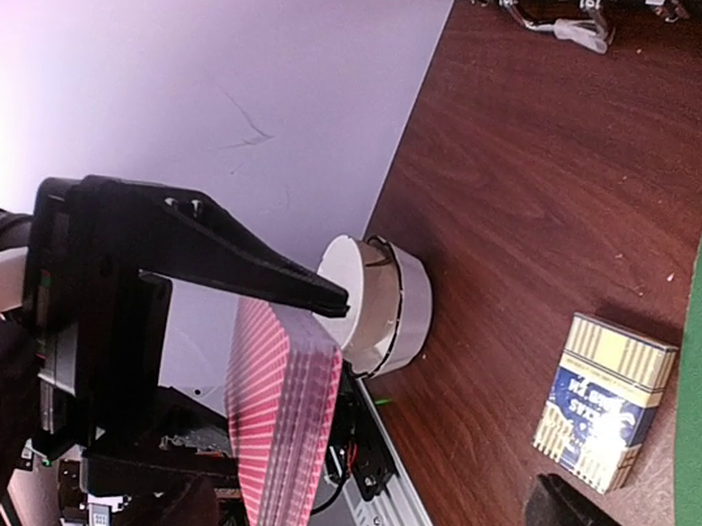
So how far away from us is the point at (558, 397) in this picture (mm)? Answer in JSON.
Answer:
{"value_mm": 242}
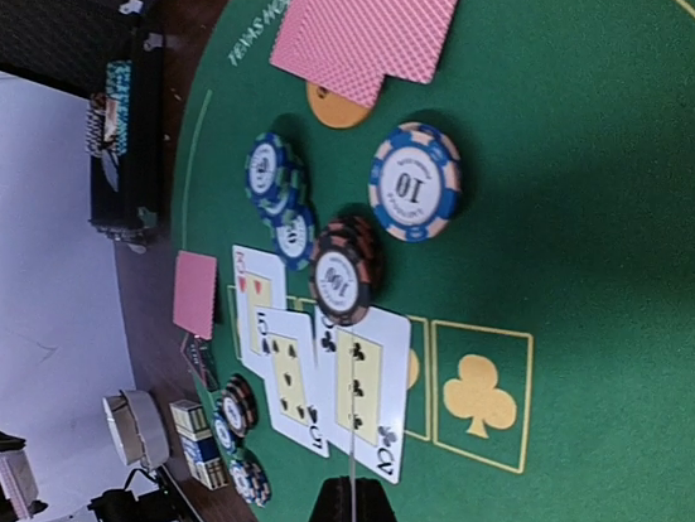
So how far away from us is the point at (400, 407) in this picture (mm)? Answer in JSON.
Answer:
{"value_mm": 182}
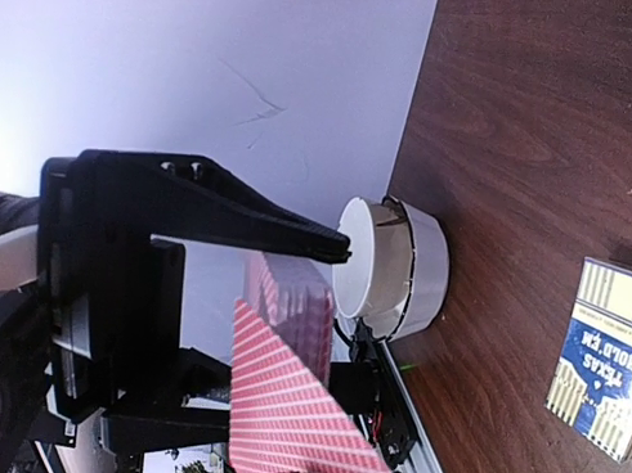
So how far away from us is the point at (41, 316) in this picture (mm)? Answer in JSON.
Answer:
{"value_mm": 102}
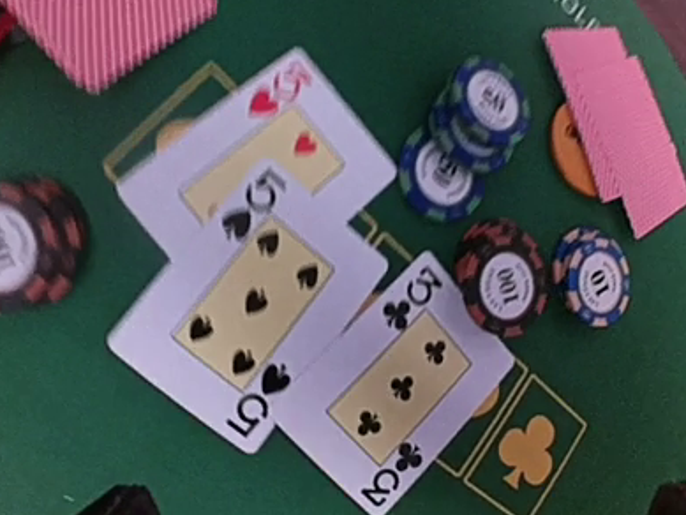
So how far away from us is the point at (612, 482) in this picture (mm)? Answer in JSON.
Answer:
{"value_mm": 258}
